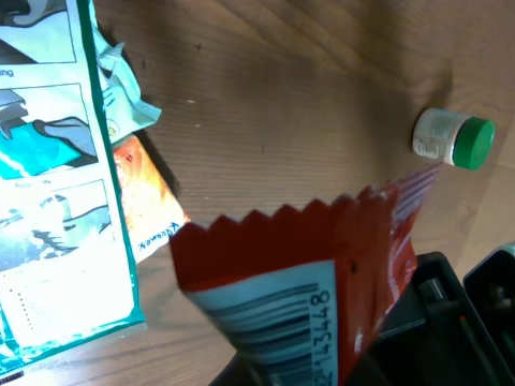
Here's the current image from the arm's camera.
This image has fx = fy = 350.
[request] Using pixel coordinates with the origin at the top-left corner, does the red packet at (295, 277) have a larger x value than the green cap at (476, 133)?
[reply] No.
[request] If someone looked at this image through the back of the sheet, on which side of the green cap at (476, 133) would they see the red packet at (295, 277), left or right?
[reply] Right.
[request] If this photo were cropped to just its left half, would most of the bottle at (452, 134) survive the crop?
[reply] No.
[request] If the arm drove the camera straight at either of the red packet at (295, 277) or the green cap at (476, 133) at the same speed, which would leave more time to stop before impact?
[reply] The green cap.
